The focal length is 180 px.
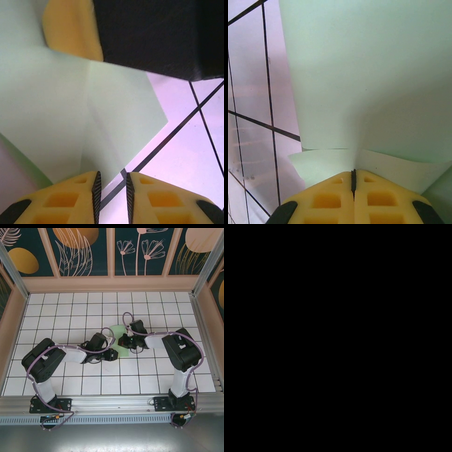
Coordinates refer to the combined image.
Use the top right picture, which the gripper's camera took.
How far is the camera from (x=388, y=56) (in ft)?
0.24

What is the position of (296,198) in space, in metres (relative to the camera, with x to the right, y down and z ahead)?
(-0.015, 0.031, 0.066)

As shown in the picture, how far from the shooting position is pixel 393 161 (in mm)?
78

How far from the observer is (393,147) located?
7.8 centimetres

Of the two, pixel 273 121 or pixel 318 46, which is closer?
pixel 318 46

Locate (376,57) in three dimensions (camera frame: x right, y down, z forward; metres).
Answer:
(0.015, -0.023, 0.078)

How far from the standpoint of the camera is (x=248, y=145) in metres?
0.21

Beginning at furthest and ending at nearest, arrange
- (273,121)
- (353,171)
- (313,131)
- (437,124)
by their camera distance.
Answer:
(273,121) > (313,131) > (353,171) > (437,124)

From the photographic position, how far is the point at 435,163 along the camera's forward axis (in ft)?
0.21

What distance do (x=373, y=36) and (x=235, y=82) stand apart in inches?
7.47

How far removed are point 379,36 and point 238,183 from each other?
28.2 cm

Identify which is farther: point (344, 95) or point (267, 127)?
point (267, 127)

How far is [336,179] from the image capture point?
8.1 cm

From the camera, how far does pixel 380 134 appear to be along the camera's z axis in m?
0.08

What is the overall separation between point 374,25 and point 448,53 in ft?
0.11

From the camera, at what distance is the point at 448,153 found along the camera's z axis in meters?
0.06

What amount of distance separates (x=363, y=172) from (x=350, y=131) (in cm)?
2.1
